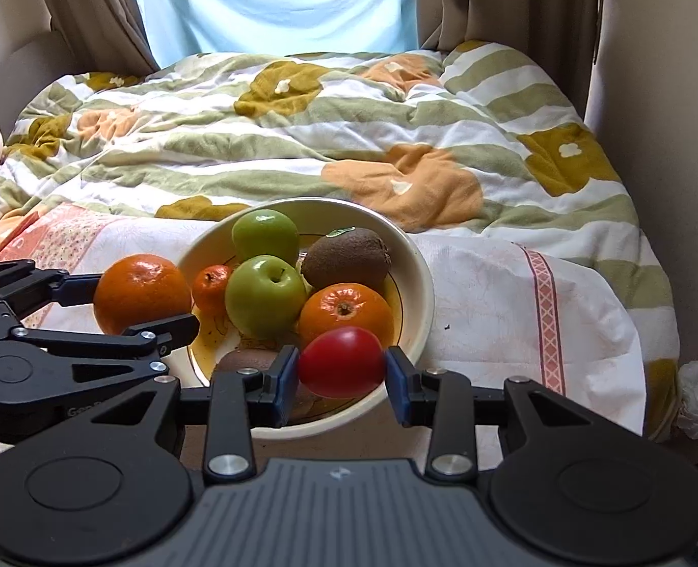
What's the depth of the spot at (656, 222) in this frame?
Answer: around 707 millimetres
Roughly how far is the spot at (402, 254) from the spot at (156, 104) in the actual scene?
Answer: around 1037 millimetres
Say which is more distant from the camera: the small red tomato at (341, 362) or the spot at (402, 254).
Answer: the spot at (402, 254)
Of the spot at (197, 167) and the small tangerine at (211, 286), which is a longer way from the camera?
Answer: the spot at (197, 167)
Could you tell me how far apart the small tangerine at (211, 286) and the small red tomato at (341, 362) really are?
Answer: around 166 millimetres
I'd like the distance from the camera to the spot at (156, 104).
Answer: around 938 millimetres
